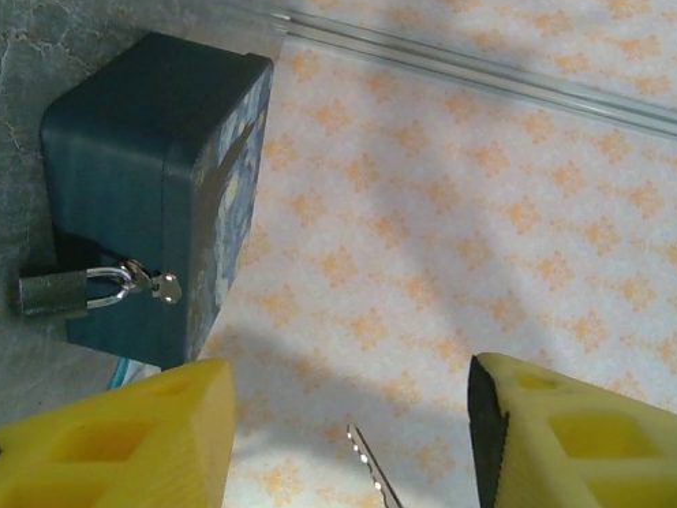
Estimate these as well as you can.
Q: Along the direction of approach, how far does the small silvery padlock at (55, 292) lie ahead of the tips? (in inches) Digits only.
A: 5.3
Q: Please estimate how far the dark blue painted box at (146, 175) lies ahead of the gripper tips along its pointing axis. (in inches) Digits only.
A: 5.8
Q: Figure out whether the small silvery padlock at (55, 292) lies left or right of the hand.
A: left
